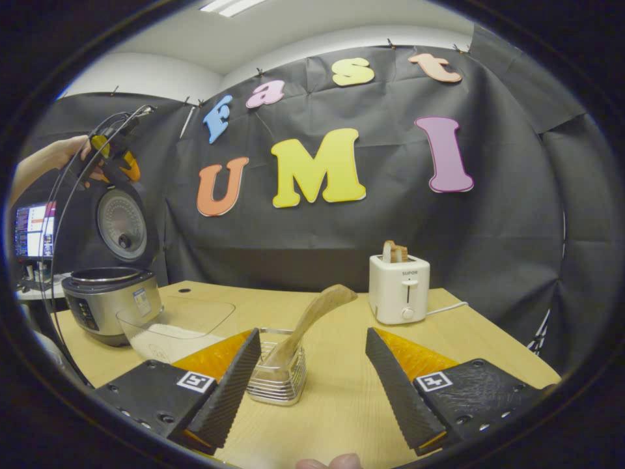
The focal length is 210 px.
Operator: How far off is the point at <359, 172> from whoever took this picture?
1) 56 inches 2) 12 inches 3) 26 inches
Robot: 3
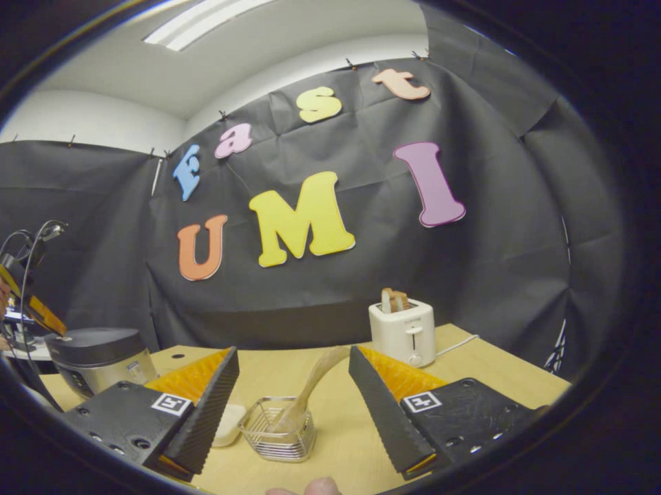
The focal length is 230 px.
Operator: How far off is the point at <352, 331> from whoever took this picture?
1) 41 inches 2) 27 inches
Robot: 2
